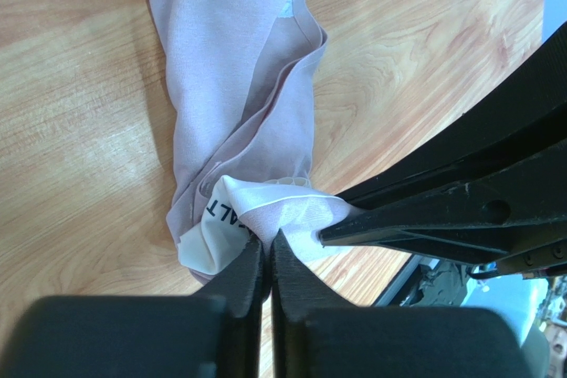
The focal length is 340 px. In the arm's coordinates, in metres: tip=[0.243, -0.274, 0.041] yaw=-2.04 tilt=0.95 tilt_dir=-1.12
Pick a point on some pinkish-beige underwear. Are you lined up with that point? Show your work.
Pinkish-beige underwear: at (244, 102)
Where the gripper would land, going straight down: (224, 220)
Gap right in the image ≈ 0.007 m
Gap up in the image ≈ 0.059 m
Image right, in the arm's axes = (cos(yaw), sin(yaw)) = (cos(-2.04), sin(-2.04)) = (-0.452, -0.892)
Image up, in the arm's axes = (-sin(yaw), cos(yaw)) = (0.892, -0.452)
Move = gap right × image right + gap up × image up = 0.007 × (-0.452, -0.892) + 0.059 × (0.892, -0.452) = (0.049, -0.033) m
Target = tip + move = (0.243, -0.274) + (0.049, -0.033) = (0.292, -0.307) m
Length of the move = √(0.049² + (-0.033)²) = 0.059 m
Lined up (within 0.02 m)? 0.059 ≥ 0.02, so no
